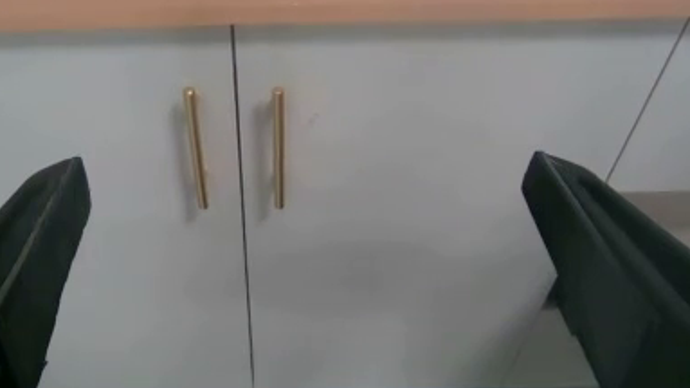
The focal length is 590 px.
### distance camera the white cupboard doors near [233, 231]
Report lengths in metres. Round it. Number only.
0.69

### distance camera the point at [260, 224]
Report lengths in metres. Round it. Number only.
0.68

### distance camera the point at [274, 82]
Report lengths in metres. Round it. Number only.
0.55

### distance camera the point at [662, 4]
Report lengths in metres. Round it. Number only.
0.53

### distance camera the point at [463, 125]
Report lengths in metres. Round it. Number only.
0.61

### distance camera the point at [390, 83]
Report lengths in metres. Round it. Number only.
0.56

